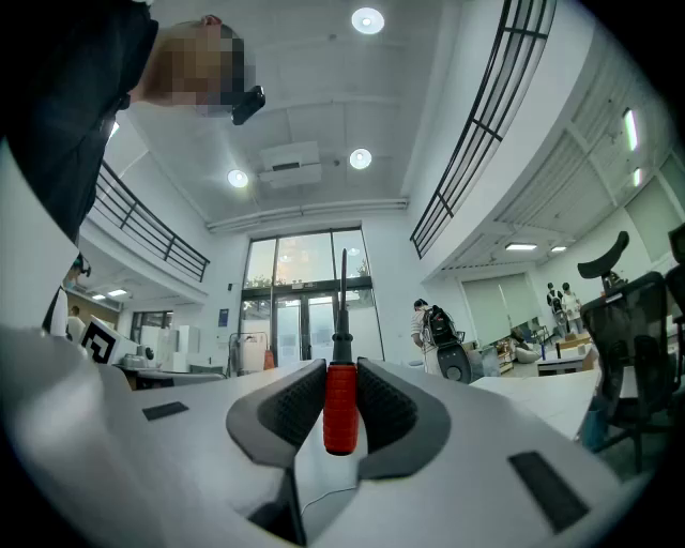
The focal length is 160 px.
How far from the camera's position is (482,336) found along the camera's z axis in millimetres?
3450

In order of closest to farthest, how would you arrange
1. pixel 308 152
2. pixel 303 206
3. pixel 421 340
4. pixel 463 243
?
pixel 421 340, pixel 463 243, pixel 308 152, pixel 303 206

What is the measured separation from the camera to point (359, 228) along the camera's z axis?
4837 millimetres

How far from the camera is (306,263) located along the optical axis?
174.18 inches

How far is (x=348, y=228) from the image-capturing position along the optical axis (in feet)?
15.89

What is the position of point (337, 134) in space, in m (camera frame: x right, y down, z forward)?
(-0.109, -3.636, 3.333)

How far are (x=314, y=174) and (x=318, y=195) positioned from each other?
91.9 cm

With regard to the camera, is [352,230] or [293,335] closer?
[293,335]

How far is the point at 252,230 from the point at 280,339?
11.095 feet

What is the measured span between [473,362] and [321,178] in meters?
6.23

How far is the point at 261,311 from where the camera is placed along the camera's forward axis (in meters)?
3.89

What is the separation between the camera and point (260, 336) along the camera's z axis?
11.045 feet

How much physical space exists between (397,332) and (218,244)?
586.0cm

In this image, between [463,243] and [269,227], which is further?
[269,227]

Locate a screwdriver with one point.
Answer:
(340, 405)

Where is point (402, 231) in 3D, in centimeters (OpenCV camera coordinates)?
(178.1, -131.5, 445.7)

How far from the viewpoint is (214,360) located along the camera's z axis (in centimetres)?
311.4

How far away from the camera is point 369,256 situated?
4220 mm
